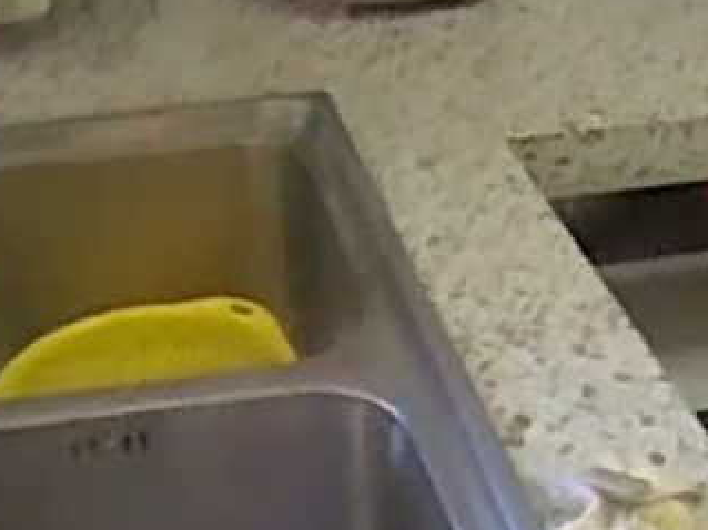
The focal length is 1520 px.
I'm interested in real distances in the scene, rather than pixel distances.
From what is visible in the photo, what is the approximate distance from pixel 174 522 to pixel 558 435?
234mm

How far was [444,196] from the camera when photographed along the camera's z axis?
1.025m

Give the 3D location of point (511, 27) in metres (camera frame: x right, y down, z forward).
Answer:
(0.132, -0.199, 1.279)

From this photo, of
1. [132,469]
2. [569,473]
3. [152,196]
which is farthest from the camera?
[152,196]

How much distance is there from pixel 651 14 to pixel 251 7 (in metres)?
0.336

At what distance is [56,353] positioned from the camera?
1.067 m

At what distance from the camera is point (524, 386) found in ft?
2.752

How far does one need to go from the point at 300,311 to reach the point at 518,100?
0.750 feet

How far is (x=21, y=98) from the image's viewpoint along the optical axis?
3.807ft

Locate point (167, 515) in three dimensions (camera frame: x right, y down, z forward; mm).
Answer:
(-109, 146, 886)

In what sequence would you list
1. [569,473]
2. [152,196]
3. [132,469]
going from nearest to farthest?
[569,473] < [132,469] < [152,196]

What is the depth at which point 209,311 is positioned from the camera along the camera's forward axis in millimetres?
1096

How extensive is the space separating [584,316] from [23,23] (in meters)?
0.558

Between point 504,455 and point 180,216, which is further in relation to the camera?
point 180,216

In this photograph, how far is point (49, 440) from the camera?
844mm

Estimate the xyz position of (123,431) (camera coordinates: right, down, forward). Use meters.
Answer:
(-0.130, 0.094, 0.855)

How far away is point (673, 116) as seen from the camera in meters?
1.140

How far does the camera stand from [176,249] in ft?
3.705

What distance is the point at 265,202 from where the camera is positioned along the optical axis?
1.122m

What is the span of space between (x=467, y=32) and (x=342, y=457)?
1.614ft

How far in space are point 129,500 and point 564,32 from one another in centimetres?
59.7

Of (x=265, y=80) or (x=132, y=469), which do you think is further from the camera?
(x=265, y=80)
